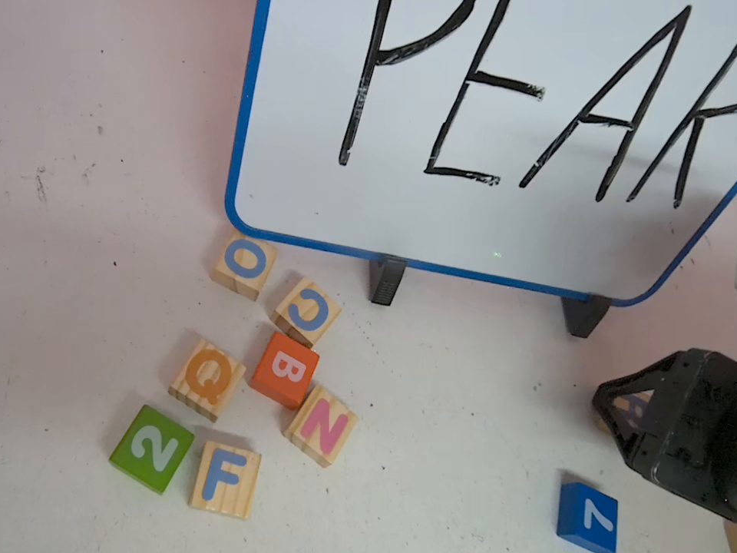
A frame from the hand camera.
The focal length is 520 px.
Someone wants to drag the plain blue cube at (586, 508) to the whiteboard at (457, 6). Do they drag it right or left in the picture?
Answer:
Left.
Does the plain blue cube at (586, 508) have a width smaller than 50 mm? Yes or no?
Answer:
Yes.
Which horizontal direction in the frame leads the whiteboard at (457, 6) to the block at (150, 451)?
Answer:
Left.
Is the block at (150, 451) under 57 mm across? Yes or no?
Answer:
Yes.
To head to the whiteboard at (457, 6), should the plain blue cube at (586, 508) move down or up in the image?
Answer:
Up.
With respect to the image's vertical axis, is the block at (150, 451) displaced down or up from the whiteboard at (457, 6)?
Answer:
Down.
